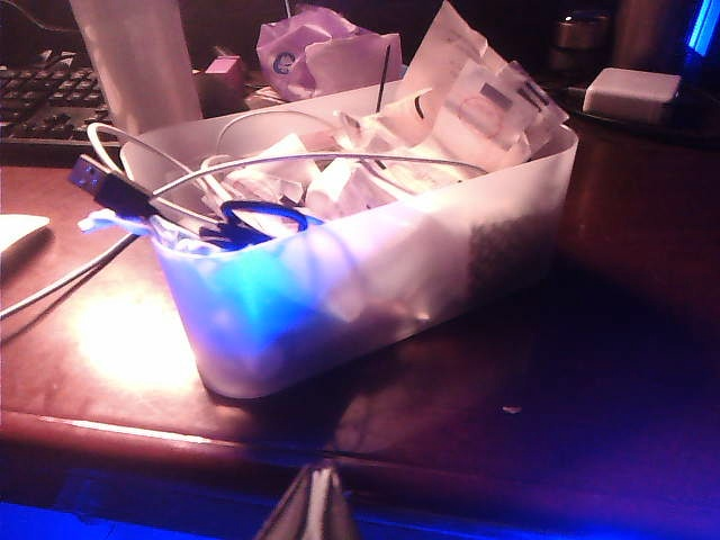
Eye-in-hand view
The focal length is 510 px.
* **lateral move to align with the box @ (281, 309) (cm; use signs: + is right):** -3.0
* **gripper advance needed to reach the box @ (281, 309) (cm):** 11.9
